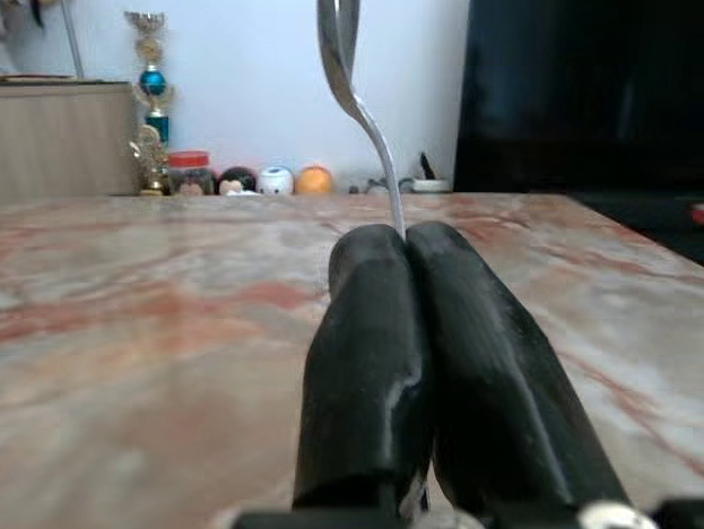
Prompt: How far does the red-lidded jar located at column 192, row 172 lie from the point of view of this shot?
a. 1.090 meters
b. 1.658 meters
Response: a

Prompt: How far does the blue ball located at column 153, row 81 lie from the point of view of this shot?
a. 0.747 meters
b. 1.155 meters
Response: b

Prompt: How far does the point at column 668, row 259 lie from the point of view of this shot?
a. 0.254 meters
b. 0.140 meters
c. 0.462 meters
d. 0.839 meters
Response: c

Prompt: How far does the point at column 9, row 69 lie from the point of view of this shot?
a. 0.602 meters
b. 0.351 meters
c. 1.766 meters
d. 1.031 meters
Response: d

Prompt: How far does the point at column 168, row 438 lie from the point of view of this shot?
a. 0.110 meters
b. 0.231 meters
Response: b

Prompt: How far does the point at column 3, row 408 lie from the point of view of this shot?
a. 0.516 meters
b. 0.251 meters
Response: b

